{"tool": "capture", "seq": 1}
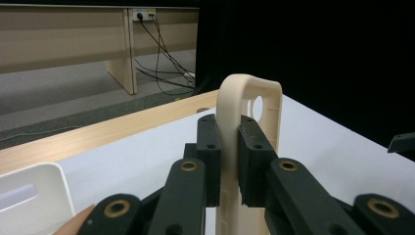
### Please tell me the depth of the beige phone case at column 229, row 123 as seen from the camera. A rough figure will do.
The beige phone case at column 229, row 123 has a depth from the camera of 10 cm.

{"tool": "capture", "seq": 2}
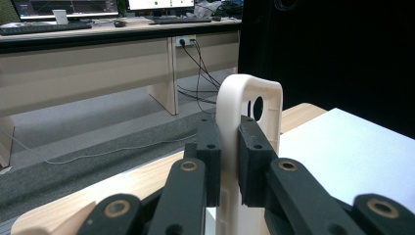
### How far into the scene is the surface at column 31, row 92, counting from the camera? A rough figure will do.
The distance from the camera to the surface at column 31, row 92 is 113 cm.

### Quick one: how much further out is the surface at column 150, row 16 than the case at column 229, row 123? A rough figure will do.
The front-to-back separation from the case at column 229, row 123 back to the surface at column 150, row 16 is 144 cm.

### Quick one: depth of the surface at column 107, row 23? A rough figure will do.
By my estimate, the surface at column 107, row 23 is 124 cm from the camera.

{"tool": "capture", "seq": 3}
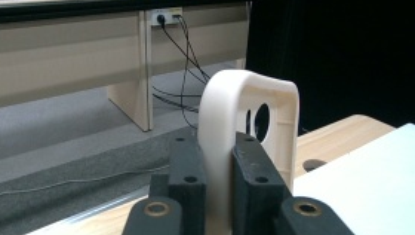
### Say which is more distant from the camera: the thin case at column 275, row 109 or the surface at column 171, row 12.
Between the thin case at column 275, row 109 and the surface at column 171, row 12, the object deeper in the scene is the surface at column 171, row 12.

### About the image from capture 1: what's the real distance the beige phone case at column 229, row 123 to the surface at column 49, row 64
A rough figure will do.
The segment joining the beige phone case at column 229, row 123 and the surface at column 49, row 64 has a length of 147 cm.

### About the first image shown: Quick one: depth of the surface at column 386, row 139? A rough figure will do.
The camera is separated from the surface at column 386, row 139 by 82 cm.

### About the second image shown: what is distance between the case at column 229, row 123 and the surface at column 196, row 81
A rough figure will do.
The 3D distance between the case at column 229, row 123 and the surface at column 196, row 81 comes to 170 cm.

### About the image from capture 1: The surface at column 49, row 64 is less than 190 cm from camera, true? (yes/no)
Yes

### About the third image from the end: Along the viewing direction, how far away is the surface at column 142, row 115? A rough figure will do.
The z-distance from the camera to the surface at column 142, row 115 is 49 cm.

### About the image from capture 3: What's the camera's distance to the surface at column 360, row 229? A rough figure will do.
The distance from the camera to the surface at column 360, row 229 is 39 cm.

